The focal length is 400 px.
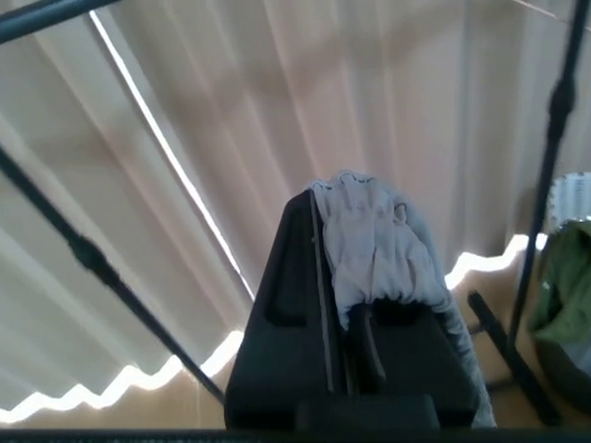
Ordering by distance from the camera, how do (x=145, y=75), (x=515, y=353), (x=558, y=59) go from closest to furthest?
(x=145, y=75) → (x=558, y=59) → (x=515, y=353)

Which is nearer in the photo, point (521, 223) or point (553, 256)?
point (553, 256)

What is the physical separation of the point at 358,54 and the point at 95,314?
893 mm

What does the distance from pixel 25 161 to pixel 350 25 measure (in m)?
0.63

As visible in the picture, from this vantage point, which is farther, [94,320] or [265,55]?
[94,320]

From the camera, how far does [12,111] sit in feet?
2.13

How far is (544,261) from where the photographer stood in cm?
73.1

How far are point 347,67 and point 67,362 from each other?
1132mm

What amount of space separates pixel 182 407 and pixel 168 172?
2.709 ft

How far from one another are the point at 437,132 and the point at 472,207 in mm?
297

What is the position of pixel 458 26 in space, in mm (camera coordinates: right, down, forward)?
(298, -360, 732)

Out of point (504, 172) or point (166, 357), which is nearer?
point (504, 172)

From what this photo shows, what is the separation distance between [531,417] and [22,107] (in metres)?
1.25

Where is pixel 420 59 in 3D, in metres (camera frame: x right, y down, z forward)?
(0.238, -0.313, 0.768)

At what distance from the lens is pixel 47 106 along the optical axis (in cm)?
68.1

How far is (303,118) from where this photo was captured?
795 millimetres

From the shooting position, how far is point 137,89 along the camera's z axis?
668 mm

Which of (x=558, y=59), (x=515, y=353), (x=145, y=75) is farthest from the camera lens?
(x=515, y=353)

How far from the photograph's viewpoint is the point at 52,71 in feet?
2.18

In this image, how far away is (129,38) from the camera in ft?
2.04

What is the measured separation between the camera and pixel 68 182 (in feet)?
2.47

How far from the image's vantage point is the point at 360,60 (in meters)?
0.74

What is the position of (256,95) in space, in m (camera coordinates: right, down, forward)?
(-0.073, -0.231, 0.726)
